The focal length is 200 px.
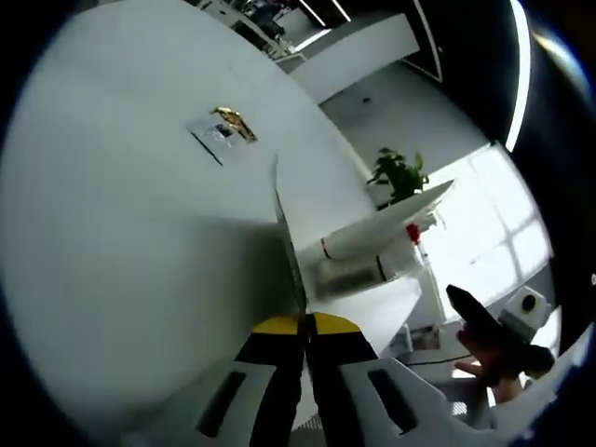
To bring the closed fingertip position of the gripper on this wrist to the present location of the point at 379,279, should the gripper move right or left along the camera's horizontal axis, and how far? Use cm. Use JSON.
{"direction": "right", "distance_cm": 8.1}

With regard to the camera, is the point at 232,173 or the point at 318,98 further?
the point at 318,98

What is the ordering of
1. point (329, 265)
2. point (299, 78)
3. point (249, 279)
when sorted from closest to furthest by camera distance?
point (249, 279) → point (329, 265) → point (299, 78)

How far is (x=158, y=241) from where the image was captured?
0.105 m

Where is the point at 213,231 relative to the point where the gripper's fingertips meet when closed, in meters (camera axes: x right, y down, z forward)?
(-0.068, -0.044, 0.022)

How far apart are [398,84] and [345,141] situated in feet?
8.905

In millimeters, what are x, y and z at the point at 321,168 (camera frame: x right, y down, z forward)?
(47, -132, 460)

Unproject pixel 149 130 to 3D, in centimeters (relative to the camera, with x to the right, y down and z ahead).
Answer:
(-13.5, -8.2, 12.1)

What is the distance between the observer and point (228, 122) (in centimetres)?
22.5

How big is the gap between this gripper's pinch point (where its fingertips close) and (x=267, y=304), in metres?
0.047

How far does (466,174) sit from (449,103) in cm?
123.4

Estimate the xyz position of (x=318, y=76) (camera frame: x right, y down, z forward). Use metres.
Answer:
(0.226, -2.055, 2.208)

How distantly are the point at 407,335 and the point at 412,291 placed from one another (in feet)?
2.452

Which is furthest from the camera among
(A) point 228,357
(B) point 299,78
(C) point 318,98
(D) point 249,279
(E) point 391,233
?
(C) point 318,98

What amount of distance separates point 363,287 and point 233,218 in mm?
147

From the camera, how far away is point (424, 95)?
222.2 centimetres

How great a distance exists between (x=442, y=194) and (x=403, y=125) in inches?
117.93

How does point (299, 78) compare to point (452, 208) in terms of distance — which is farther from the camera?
point (299, 78)

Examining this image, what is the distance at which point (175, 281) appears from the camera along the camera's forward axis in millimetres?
104

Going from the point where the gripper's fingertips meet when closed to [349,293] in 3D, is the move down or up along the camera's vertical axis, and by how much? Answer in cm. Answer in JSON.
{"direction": "down", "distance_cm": 2.7}

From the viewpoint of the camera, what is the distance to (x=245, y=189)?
20.1cm

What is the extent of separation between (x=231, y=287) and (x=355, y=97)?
3782 mm

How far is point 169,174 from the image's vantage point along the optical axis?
0.426ft

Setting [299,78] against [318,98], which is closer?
[299,78]

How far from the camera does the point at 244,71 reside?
1.206 feet

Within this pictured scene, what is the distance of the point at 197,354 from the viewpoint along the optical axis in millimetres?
90

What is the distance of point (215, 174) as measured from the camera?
0.174 meters
